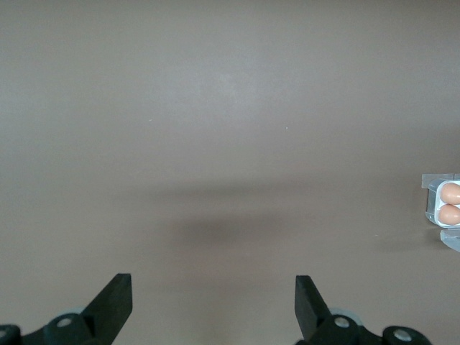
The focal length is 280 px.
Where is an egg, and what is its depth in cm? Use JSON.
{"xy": [446, 195], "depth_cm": 55.3}
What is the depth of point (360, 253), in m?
0.611
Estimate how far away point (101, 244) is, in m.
0.599
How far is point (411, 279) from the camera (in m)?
0.624
